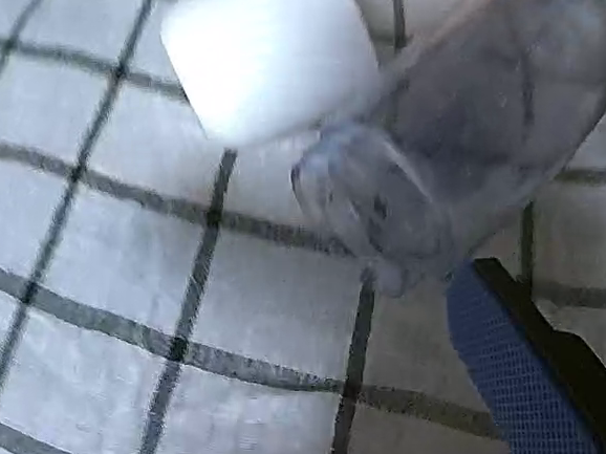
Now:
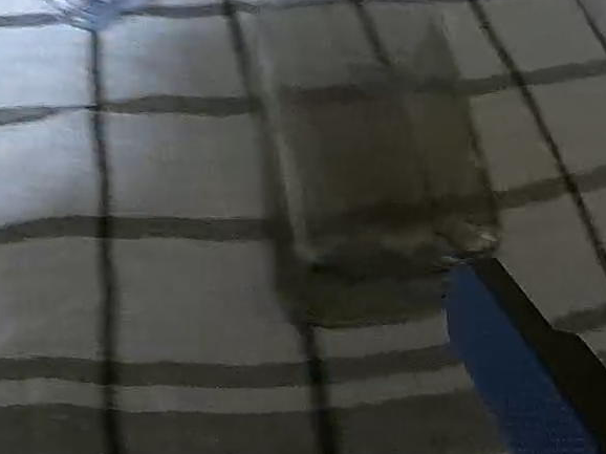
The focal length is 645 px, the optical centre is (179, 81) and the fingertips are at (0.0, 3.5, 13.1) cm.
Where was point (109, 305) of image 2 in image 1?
out of view
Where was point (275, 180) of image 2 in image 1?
out of view
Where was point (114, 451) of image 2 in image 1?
out of view
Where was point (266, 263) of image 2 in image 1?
out of view
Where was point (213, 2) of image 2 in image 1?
[516, 274]
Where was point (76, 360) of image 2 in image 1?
out of view
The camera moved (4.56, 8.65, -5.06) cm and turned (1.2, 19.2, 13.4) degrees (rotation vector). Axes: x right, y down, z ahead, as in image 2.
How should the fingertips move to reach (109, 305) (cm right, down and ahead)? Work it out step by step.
Match in image 1: out of view, so can't triangulate
Estimated depth ~ 19.8 cm
Right of the camera ~ -2.3 cm
Down from the camera ~ 7.2 cm
Offset = (right, down, depth) - fingertips = (-2.3, 7.2, 19.8) - (0.0, 3.5, 13.1) = (-2.3, 3.7, 6.7) cm
Between the fingers? no
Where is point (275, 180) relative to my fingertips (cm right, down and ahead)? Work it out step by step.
Match in image 1: out of view, so can't triangulate
Estimated depth ~ 22.4 cm
Right of the camera = (x - centre x) * depth / focal length = (275 - 179) * 22.4 / 645 = 3.3 cm
Down from the camera = (y - centre y) * depth / focal length = (180 - 81) * 22.4 / 645 = 3.4 cm
Offset = (right, down, depth) - fingertips = (3.3, 3.4, 22.4) - (0.0, 3.5, 13.1) = (3.3, -0.1, 9.3) cm
Between the fingers? no
